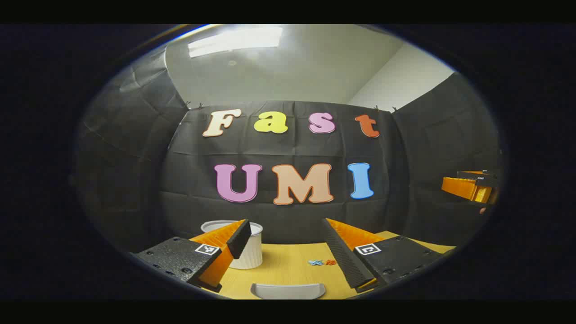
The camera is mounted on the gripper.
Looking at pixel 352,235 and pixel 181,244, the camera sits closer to pixel 181,244.
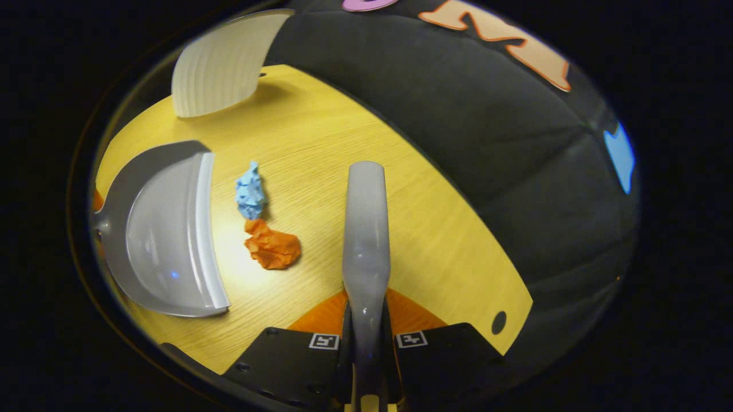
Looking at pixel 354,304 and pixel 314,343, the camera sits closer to pixel 314,343.
